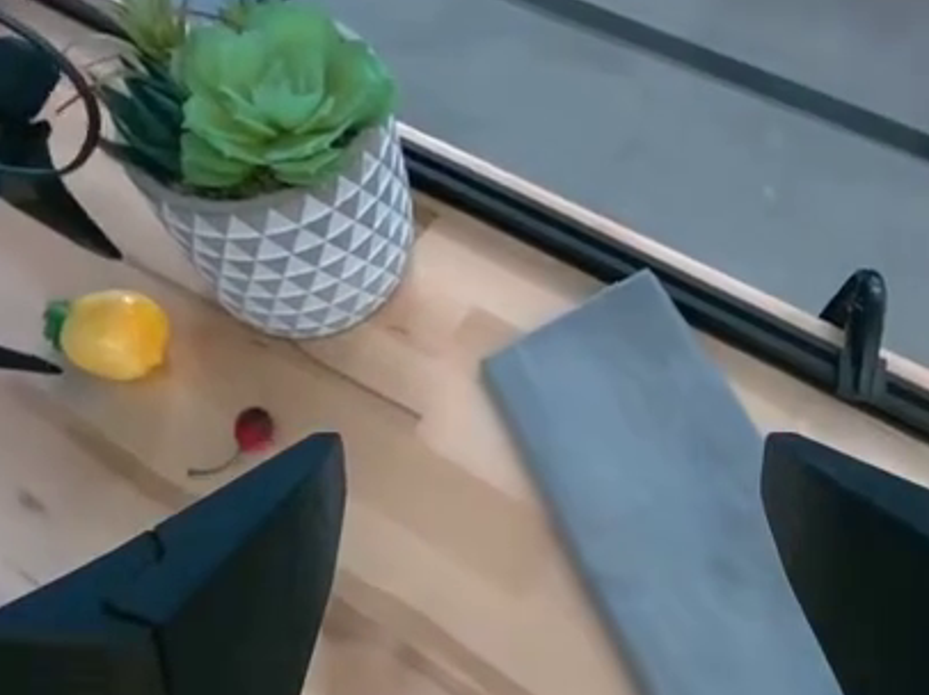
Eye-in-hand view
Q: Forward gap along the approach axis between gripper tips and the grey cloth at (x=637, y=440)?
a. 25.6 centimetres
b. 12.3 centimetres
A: a. 25.6 centimetres
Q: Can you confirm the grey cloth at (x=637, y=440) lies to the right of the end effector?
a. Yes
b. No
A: a. Yes
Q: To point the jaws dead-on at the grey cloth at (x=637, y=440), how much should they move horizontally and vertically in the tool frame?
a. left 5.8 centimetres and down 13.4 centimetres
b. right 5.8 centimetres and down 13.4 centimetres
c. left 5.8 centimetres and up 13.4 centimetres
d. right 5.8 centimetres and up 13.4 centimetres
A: b. right 5.8 centimetres and down 13.4 centimetres
